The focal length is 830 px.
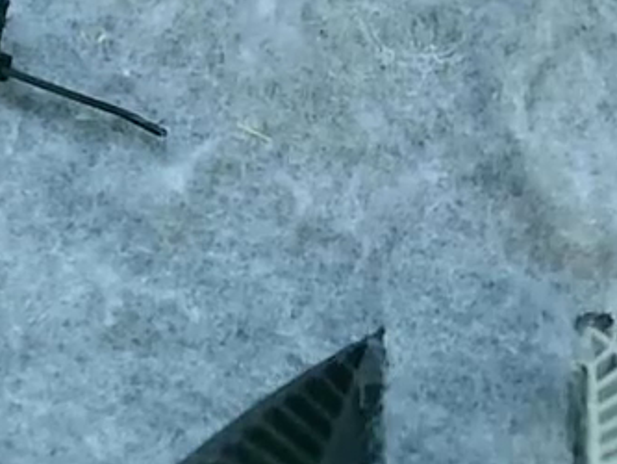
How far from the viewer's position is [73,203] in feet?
0.550

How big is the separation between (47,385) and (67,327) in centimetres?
1.1

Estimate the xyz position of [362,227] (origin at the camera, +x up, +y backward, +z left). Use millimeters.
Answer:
(1, -157, -10)

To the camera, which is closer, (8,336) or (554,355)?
(554,355)

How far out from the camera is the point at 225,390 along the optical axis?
159mm

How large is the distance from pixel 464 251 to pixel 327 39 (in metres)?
0.048

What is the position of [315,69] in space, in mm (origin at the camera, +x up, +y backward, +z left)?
(31, -160, -1)

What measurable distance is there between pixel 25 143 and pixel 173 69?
33 millimetres

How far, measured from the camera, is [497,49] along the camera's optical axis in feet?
0.501

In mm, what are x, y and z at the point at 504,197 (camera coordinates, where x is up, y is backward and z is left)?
(6, -150, -36)

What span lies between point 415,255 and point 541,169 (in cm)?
2.8

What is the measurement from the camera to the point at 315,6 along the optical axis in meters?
0.160

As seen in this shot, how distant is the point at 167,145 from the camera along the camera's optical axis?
6.49 inches

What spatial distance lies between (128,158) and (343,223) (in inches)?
1.71

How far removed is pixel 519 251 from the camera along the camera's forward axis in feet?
0.489

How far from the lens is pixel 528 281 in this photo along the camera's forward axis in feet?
0.488

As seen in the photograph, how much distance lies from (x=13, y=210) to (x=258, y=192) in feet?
0.160

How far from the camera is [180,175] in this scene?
0.163 metres

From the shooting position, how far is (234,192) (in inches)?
6.34
